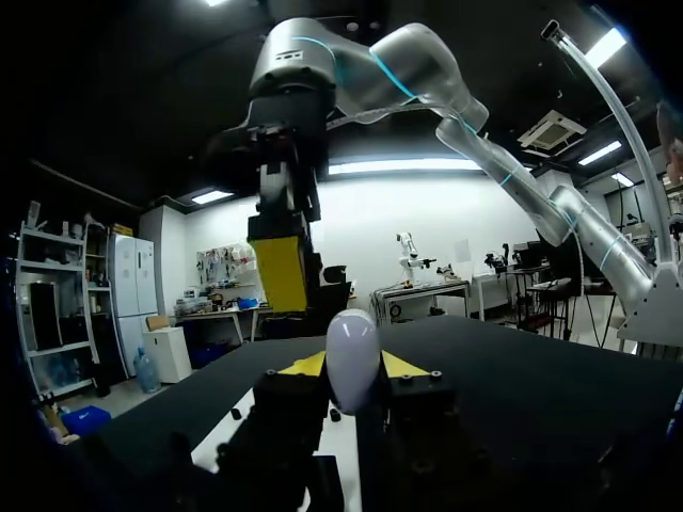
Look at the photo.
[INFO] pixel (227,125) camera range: 226 centimetres
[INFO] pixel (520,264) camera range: 244 centimetres
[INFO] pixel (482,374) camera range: 25 centimetres
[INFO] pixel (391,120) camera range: 269 centimetres
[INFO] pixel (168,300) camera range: 248 centimetres
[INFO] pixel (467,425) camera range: 16 centimetres
